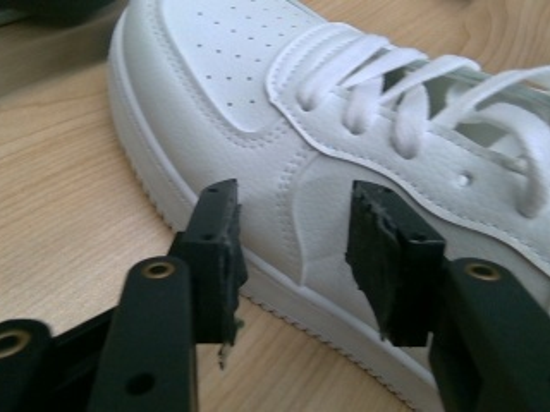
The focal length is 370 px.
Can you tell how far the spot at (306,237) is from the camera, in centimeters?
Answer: around 11.4 cm
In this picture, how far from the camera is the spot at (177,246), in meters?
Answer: around 0.082 m
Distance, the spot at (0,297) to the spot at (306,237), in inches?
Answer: around 4.1 in
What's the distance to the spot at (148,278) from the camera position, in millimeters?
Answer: around 69 mm
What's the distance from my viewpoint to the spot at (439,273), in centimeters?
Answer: around 7.5 cm
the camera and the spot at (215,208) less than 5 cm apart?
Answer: no
